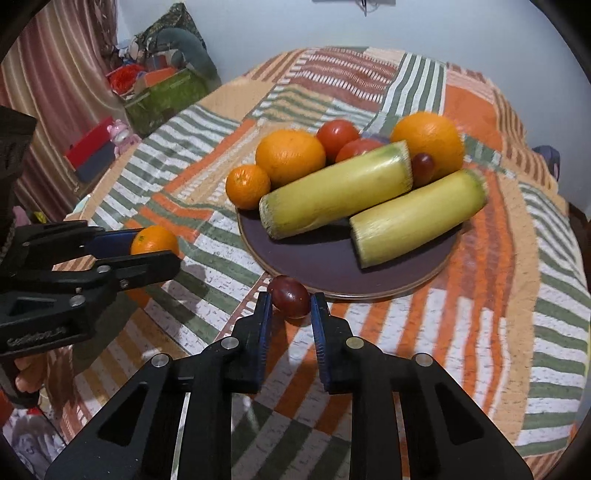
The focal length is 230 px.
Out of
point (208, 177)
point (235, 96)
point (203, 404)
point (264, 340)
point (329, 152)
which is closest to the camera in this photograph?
point (203, 404)

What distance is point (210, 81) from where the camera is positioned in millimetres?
1191

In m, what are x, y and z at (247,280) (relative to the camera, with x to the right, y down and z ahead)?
(-0.029, 0.025, 0.159)

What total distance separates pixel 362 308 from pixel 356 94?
0.365 meters

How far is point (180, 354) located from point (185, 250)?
92 millimetres

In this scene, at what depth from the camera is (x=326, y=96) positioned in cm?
32.7

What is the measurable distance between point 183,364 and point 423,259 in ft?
0.483

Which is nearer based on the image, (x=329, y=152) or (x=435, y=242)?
(x=435, y=242)

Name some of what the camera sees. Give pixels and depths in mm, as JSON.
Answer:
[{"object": "small dark red oval grape", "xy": [289, 296], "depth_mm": 118}]

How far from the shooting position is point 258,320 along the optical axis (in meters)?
0.096

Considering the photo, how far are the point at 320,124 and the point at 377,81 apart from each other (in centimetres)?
18.0

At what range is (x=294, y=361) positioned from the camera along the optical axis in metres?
0.120

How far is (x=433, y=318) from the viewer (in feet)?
0.384

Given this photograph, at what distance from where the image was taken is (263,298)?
0.113m

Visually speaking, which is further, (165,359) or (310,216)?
(310,216)

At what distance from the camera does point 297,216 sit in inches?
6.01

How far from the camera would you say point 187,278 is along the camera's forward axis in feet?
0.554

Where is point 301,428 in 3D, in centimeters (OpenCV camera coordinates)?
(0.7, 9.9, 9.4)
